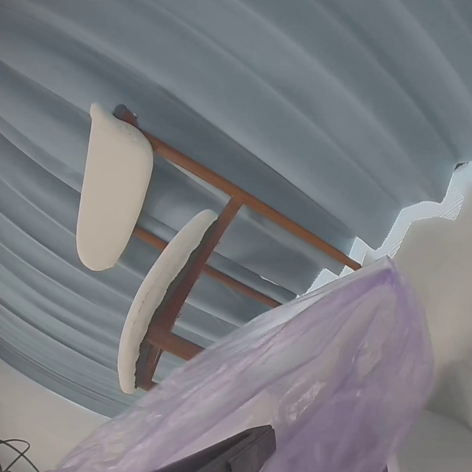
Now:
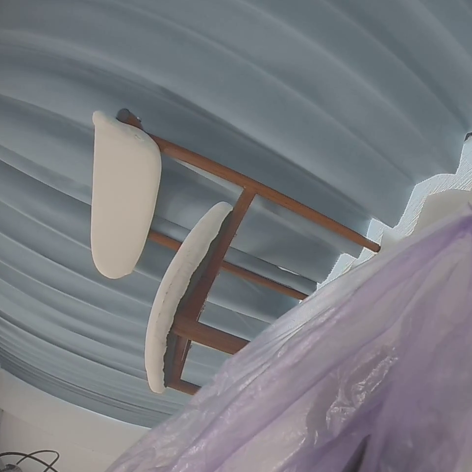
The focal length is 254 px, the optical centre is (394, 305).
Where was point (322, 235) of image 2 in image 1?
[305, 249]
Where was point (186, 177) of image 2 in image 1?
[177, 177]
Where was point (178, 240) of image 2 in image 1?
[163, 240]
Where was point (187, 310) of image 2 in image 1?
[162, 319]
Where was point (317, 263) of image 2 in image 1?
[298, 276]
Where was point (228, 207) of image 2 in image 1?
[213, 216]
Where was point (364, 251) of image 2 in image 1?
[345, 269]
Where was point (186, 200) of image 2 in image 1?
[175, 200]
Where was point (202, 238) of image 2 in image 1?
[183, 248]
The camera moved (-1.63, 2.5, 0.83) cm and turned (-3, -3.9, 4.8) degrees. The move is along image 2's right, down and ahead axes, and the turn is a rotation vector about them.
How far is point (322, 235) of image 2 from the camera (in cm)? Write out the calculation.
Same point in image 1: (305, 249)
Lens distortion: small
With the camera's turn undone = (305, 249) rotated by (3, 3.9, -4.8) degrees = (318, 243)
Disparity in y = 243 - 235 = 8 px, too small to triangulate
Estimated depth: about 67.2 cm
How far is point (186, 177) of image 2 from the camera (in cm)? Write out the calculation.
Same point in image 1: (177, 177)
Lens distortion: too large to triangulate
Estimated depth: about 53.4 cm
